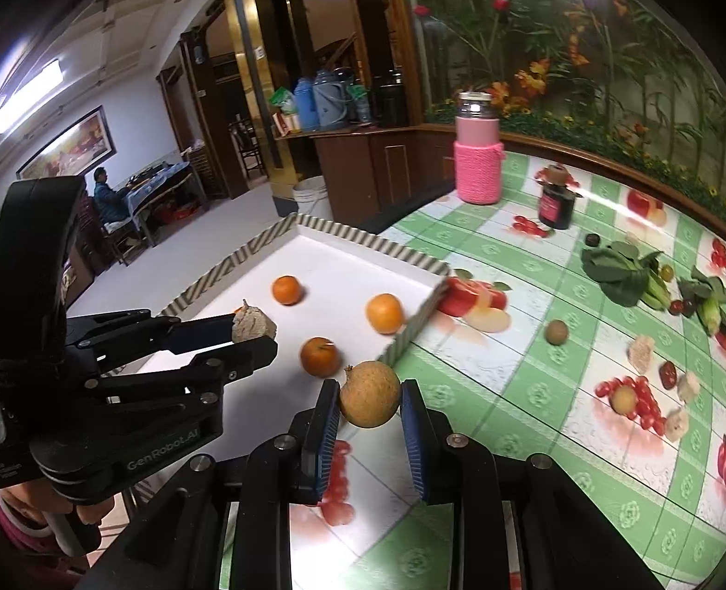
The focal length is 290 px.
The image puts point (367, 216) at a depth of 64 inches.
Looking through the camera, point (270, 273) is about 13 inches away.
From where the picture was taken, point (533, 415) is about 7 inches away.
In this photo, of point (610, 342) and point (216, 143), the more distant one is point (216, 143).
